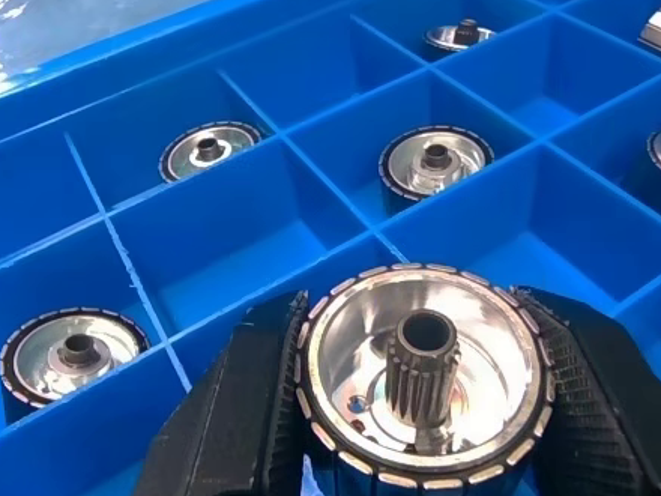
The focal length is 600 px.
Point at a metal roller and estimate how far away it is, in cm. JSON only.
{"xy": [418, 399], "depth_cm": 7.4}
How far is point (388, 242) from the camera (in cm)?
14.6
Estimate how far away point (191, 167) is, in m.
0.183
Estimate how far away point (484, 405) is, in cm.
7.7
